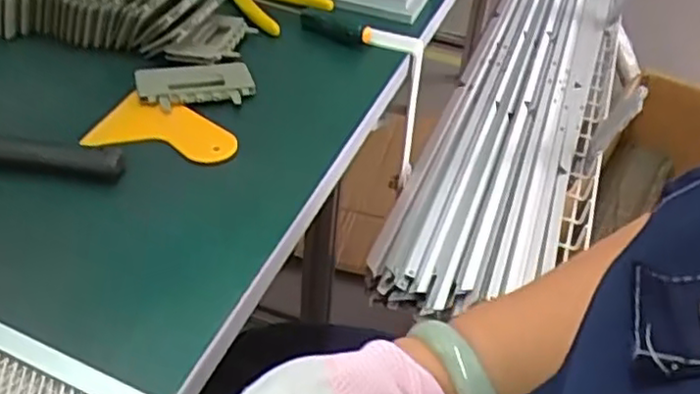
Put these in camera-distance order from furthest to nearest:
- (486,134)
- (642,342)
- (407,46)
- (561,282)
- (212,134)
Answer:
(486,134), (407,46), (212,134), (561,282), (642,342)

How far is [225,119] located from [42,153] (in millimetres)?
126

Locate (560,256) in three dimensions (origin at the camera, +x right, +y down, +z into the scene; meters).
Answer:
(0.216, 0.061, 0.723)

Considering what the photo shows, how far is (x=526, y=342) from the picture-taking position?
29.5 cm

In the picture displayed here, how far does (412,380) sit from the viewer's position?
11.36 inches

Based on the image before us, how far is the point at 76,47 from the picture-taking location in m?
0.57

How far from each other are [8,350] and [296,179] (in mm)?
248

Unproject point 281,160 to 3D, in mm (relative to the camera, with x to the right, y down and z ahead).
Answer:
(-51, -28, 528)

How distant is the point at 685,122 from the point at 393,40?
650mm

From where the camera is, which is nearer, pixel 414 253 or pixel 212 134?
pixel 212 134

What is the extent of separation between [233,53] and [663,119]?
745 millimetres

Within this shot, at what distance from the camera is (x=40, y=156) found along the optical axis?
446mm

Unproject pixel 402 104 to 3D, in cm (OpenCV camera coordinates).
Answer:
(5.0, -8.9, 67.4)

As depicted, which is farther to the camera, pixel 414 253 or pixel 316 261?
pixel 316 261

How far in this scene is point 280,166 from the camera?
20.71 inches

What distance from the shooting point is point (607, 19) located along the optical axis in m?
1.10

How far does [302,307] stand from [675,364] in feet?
3.29

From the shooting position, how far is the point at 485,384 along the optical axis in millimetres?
291

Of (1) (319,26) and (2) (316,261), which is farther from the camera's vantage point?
(2) (316,261)

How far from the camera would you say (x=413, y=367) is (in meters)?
0.29

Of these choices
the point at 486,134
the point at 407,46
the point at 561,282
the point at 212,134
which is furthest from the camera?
the point at 486,134

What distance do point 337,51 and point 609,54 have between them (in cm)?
56.5

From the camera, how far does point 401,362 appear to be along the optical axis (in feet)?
0.96
